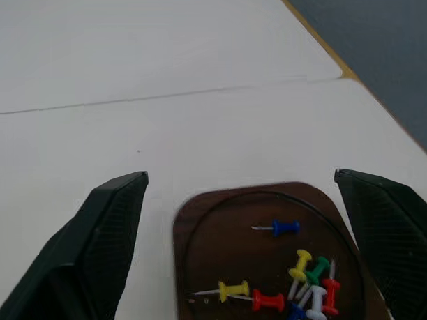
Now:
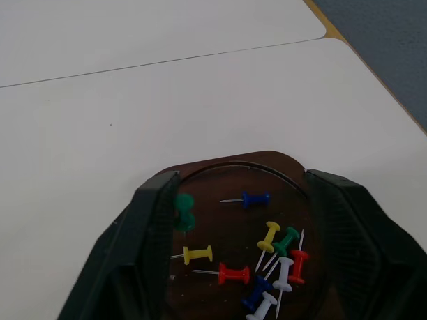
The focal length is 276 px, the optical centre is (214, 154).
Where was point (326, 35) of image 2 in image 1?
[342, 76]
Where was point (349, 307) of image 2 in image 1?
on the gripper
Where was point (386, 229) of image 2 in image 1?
on the gripper
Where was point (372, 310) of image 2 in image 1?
on the gripper
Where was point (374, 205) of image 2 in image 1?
on the gripper
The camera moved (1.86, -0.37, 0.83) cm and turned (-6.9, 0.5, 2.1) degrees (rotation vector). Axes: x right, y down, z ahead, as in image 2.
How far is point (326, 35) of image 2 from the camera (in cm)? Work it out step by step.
In image 1: (342, 76)
Lens distortion: small
With the camera's turn undone = (342, 76) rotated by (6.9, -0.5, -2.1) degrees = (341, 34)
Disparity in x = 341 − 326 = 15 px
Pixels from centre = 341 − 214 = 127 px
Depth = (focal length × move right − pixels from centre × move ahead) / disparity = (276 × 1.86 − 127 × 0.83) / 15 = (513.36 − 105.41) / 15 = 407.95 / 15 = 27.2 cm
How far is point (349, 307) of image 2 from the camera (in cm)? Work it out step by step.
In image 1: it moves with the camera, so can't triangulate
Estimated depth ≈ 7.0 cm
